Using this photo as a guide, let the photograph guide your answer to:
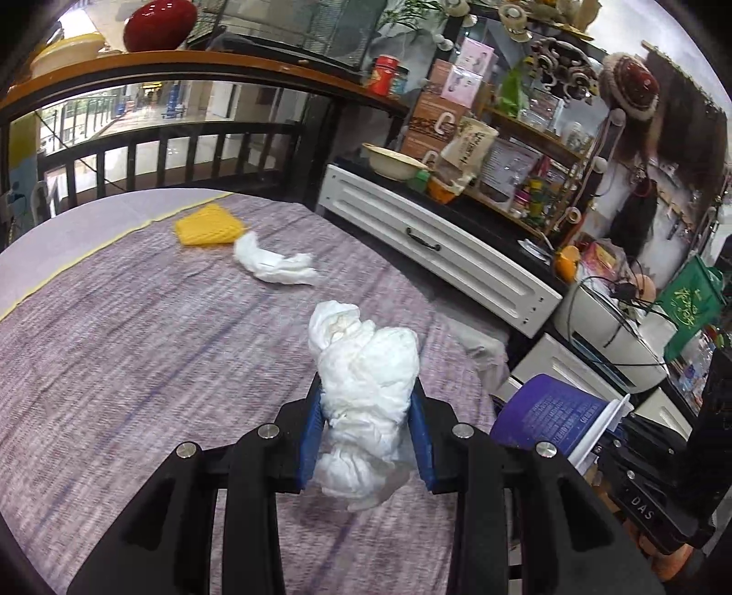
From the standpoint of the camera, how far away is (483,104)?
0.608 metres

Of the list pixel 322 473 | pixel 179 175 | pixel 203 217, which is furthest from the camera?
pixel 179 175

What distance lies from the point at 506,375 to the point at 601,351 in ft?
0.985

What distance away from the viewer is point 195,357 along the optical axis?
0.650 feet

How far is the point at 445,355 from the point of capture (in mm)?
295

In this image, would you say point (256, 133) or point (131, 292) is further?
point (256, 133)

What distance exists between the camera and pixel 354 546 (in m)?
0.129

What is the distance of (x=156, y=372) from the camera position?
0.564 feet

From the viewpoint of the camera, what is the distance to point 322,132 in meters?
1.160

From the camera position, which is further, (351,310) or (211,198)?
(211,198)

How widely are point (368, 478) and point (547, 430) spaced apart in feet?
0.303

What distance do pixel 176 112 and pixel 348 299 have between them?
3.920 feet

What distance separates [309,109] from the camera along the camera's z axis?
3.725 feet

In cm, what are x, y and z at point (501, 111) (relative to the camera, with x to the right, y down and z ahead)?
(39.9, -58.1, 61.3)

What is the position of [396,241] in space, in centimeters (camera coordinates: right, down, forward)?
(8.6, -18.8, 78.9)

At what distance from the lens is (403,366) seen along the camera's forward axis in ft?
0.346

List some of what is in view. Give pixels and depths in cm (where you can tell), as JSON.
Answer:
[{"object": "black railing", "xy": [160, 151], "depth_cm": 76.9}, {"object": "crumpled white tissue", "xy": [366, 375], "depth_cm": 10.2}, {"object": "yellow foam net", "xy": [208, 225]}, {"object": "cup", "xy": [549, 417], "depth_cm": 11.4}]

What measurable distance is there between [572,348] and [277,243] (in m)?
0.744
